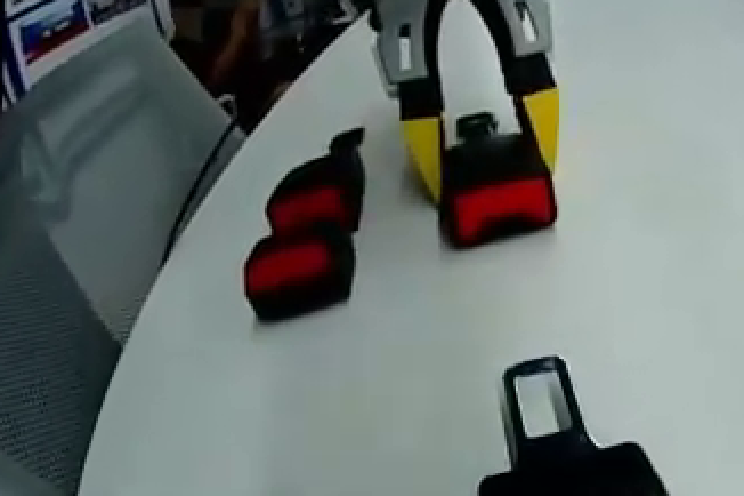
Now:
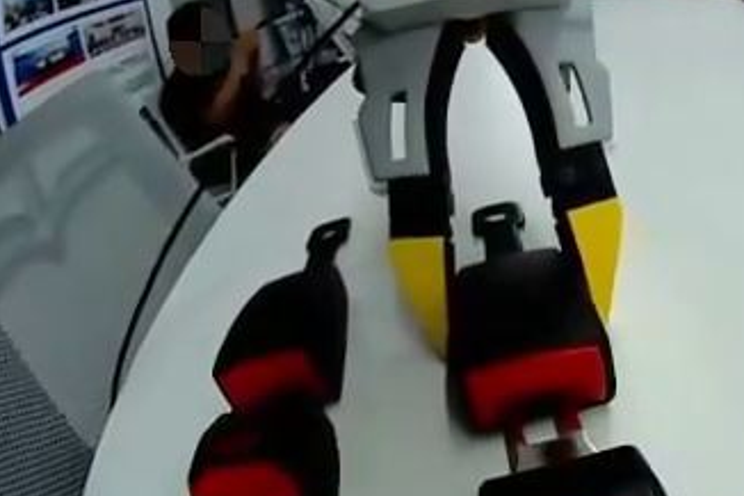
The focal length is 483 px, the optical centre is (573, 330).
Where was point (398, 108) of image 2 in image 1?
[403, 38]
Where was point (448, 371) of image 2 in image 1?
[440, 213]
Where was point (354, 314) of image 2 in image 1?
[370, 184]
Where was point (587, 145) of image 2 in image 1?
[535, 54]
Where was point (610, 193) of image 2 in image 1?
[552, 84]
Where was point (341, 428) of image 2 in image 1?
[358, 246]
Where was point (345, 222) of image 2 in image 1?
[360, 130]
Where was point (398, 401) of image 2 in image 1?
[402, 226]
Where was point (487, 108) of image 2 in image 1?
[477, 51]
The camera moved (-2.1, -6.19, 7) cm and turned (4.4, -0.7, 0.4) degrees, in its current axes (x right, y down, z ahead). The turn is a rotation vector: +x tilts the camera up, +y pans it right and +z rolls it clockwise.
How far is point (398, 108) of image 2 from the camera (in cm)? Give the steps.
Match in image 1: (403, 38)
Lens distortion: too large to triangulate
Depth: about 15.8 cm
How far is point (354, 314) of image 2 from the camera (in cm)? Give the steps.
Match in image 1: (370, 184)
Lens distortion: too large to triangulate
Depth: about 21.4 cm
